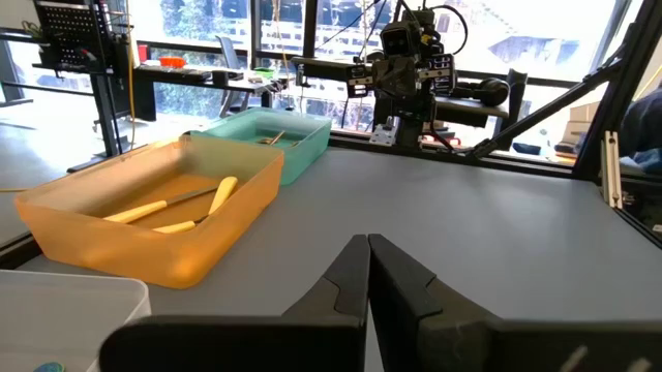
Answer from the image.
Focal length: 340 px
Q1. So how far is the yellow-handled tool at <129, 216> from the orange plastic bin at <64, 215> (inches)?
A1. roughly 3.9 inches

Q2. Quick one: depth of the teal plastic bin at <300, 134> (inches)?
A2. roughly 28.8 inches

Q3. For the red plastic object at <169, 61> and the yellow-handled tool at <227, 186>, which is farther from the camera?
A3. the red plastic object

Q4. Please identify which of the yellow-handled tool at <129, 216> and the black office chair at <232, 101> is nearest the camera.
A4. the yellow-handled tool

